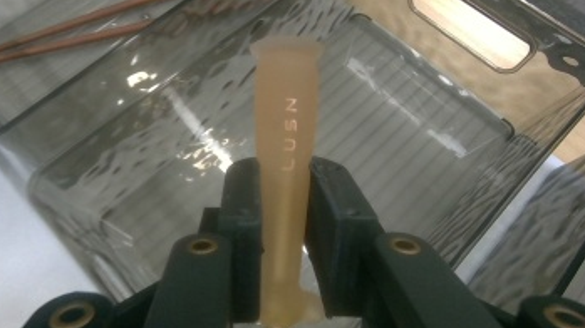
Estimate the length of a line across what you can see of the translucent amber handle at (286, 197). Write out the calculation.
Actual size ≈ 7.1 cm
Opposite edges: (286, 37), (286, 327)
Size in pixels = 327 − 37 = 290 px
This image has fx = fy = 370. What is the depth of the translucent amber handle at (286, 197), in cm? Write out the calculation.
Depth = focal length × actual size / size in pixels = 370 × 7.1 / 290 = 9.1 cm
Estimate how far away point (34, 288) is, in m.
0.217
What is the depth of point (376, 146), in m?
0.252
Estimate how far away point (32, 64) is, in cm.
27.6
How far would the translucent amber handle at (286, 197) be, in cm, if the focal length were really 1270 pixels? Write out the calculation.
Depth = focal length × actual size / size in pixels = 1270 × 7.1 / 290 = 31.1 cm
